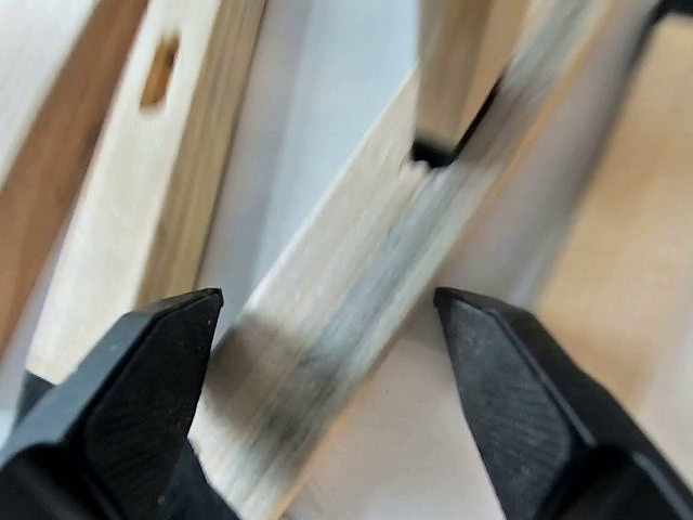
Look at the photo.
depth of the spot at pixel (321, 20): 13.1 cm
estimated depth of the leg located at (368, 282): 8.9 cm
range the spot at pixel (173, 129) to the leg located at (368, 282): 8.2 cm
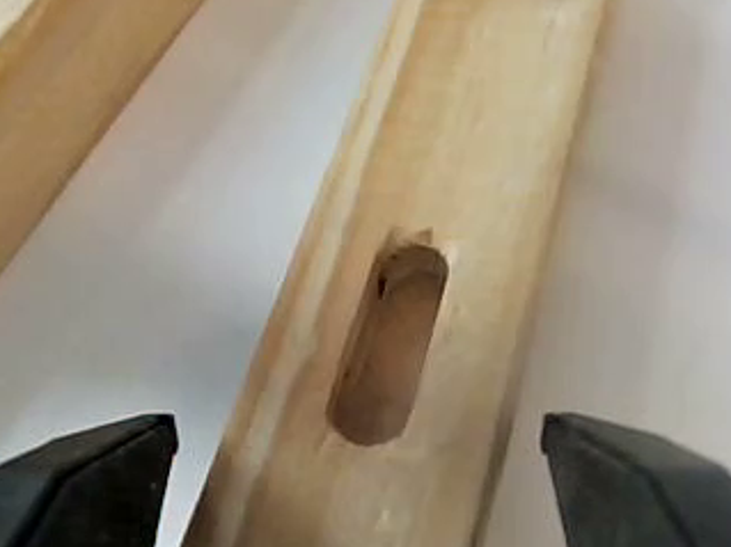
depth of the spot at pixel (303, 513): 8.8 cm
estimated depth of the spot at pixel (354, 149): 12.2 cm
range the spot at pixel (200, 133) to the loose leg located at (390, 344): 7.7 cm
